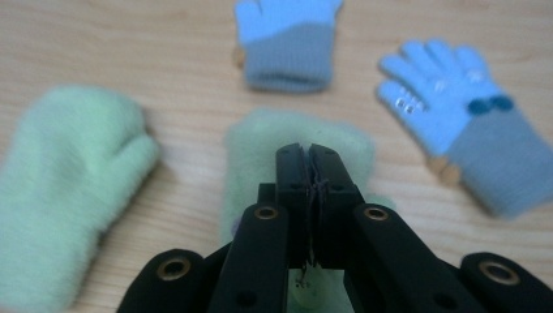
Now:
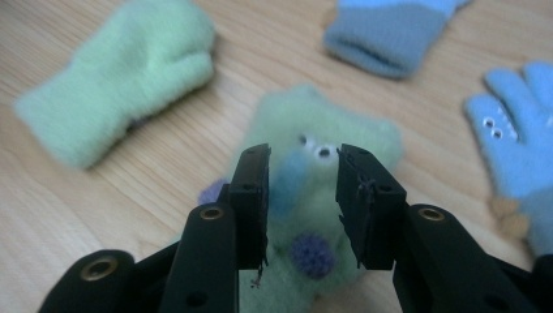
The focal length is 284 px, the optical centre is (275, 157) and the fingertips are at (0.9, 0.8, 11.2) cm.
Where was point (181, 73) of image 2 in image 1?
[131, 164]
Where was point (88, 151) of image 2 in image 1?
[67, 289]
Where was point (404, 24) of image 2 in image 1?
[305, 42]
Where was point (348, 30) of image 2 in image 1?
[265, 64]
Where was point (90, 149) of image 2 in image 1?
[69, 284]
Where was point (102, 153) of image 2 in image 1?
[82, 281]
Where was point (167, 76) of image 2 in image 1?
[116, 173]
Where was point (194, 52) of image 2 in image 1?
[134, 138]
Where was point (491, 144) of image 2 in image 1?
[408, 118]
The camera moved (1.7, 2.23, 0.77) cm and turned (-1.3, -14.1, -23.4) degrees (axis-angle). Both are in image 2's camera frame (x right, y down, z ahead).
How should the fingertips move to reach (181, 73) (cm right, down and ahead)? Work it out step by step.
Match in image 1: (131, 164)
Lens distortion: small
Without the rotation = (131, 164) rotated by (1.3, 14.1, 23.4) degrees = (218, 118)
Shift in y = 118 − 73 = 45 px
Pixels from centre = 118 − 157 = -39 px
Depth = (focal length × move down − pixels from centre × move ahead) / shift = (284 × 2.23 − (-39) × 0.77) / 45 = (633.32 − (-30.03)) / 45 = 663.35 / 45 = 14.7 cm
Right of the camera = (x − centre x) × depth / focal length = (181 − 275) × 14.7 / 284 = -4.9 cm
Down from the camera = (y − centre y) × depth / focal length = (73 − 157) × 14.7 / 284 = -4.3 cm
From the fingertips = (right, down, depth) − fingertips = (-4.9, -4.3, 14.7) − (0.9, 0.8, 11.2) = (-5.8, -5.1, 3.5) cm
Between the fingers? no
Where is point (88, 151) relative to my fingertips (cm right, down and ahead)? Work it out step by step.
Match in image 1: (67, 289)
Lens distortion: small
Without the rotation = (67, 289) rotated by (1.3, 14.1, 23.4) degrees = (132, 197)
Shift in y = 197 − 151 = 46 px
Pixels from centre = 197 − 157 = 40 px
Depth = (focal length × move down − pixels from centre × move ahead) / shift = (284 × 2.23 − 40 × 0.77) / 46 = (633.32 − 30.8) / 46 = 602.52 / 46 = 13.1 cm
Right of the camera = (x − centre x) × depth / focal length = (88 − 275) × 13.1 / 284 = -8.6 cm
Down from the camera = (y − centre y) × depth / focal length = (151 − 157) × 13.1 / 284 = -0.3 cm
From the fingertips = (right, down, depth) − fingertips = (-8.6, -0.3, 13.1) − (0.9, 0.8, 11.2) = (-9.5, -1.1, 1.9) cm
Between the fingers? no
